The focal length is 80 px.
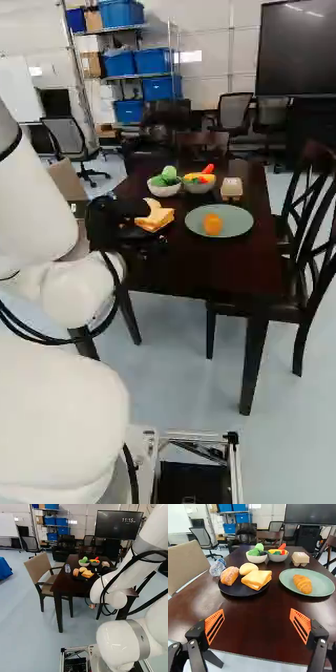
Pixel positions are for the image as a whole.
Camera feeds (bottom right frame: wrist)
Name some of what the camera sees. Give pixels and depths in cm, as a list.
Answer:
- green plate (287, 579): 42.9 cm
- croissant (302, 584): 35.0 cm

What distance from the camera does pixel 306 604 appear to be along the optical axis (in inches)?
11.75

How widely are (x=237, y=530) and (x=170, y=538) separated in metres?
3.732

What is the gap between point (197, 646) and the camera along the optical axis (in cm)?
9.9

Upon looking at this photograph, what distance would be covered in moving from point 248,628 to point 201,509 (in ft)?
15.521

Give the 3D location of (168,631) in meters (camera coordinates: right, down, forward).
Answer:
(-0.240, 0.127, 0.243)

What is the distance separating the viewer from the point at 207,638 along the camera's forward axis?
0.121 m

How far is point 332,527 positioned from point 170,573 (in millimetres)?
4723

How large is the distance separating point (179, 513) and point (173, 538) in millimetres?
1484

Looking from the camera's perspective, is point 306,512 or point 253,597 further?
point 306,512

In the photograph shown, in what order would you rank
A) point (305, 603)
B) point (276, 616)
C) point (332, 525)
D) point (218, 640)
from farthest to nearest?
1. point (332, 525)
2. point (305, 603)
3. point (276, 616)
4. point (218, 640)

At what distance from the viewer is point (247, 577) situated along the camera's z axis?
0.394 meters

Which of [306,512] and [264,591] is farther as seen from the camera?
[306,512]

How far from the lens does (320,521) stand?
2.256 m

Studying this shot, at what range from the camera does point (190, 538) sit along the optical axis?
12.558 feet

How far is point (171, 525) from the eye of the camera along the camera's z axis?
3.417 meters

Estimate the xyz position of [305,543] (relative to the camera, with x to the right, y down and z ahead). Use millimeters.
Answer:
(1709, -1429, 2614)

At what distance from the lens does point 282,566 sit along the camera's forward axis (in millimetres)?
582
